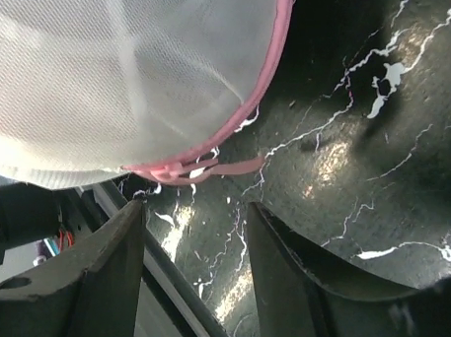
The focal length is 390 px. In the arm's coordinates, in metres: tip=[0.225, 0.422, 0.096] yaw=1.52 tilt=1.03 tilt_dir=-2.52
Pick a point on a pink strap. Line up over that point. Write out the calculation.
Pink strap: at (169, 174)
Spot straight below the gripper: (303, 180)
Offset right in the picture: about -0.003 m
Offset up in the picture: about 0.014 m
Picture right, in the arm's axes = (cos(yaw), sin(yaw)) = (cos(1.52), sin(1.52)) = (0.051, 0.999)
Picture up, in the arm's axes = (-sin(yaw), cos(yaw)) = (-0.999, 0.051)
Move = offset right * picture right + offset up * picture up = -0.003 * (0.051, 0.999) + 0.014 * (-0.999, 0.051) = (-0.014, -0.002) m
Target = tip + move = (0.225, 0.422) + (-0.014, -0.002) = (0.211, 0.420) m
Length of the move = sqrt((-0.014)^2 + (-0.002)^2) = 0.014 m
Lined up before the move (within 0.02 m)? 0.014 < 0.02, so yes
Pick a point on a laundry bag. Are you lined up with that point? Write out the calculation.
Laundry bag: at (66, 51)
Spot straight below the gripper: (303, 180)
Offset right in the picture: about 0.004 m
Offset up in the picture: about 0.054 m
Picture right, in the arm's axes = (cos(yaw), sin(yaw)) = (cos(1.52), sin(1.52)) = (0.051, 0.999)
Picture up, in the arm's axes = (-sin(yaw), cos(yaw)) = (-0.999, 0.051)
Move = offset right * picture right + offset up * picture up = 0.004 * (0.051, 0.999) + 0.054 * (-0.999, 0.051) = (-0.054, 0.007) m
Target = tip + move = (0.225, 0.422) + (-0.054, 0.007) = (0.171, 0.429) m
Length of the move = sqrt((-0.054)^2 + 0.007^2) = 0.054 m
Lined up (within 0.02 m)? 0.054 >= 0.02, so no
